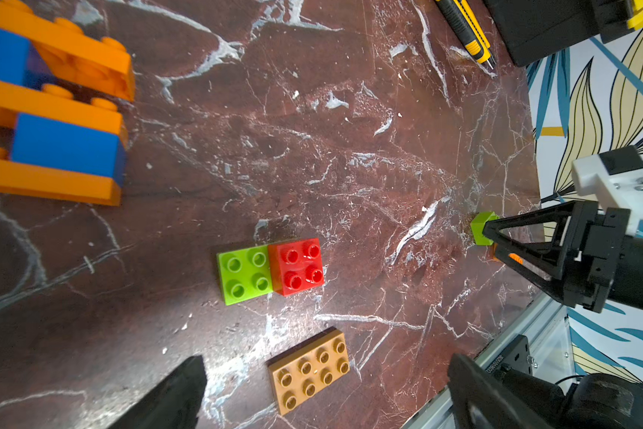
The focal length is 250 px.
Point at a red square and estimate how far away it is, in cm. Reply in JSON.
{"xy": [297, 265], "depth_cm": 16.9}
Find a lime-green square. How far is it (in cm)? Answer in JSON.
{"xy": [244, 275], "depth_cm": 16.7}
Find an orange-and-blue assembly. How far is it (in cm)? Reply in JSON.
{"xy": [44, 114], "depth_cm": 10.5}
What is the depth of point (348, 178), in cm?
23.1
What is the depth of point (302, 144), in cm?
20.6
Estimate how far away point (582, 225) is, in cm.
21.7
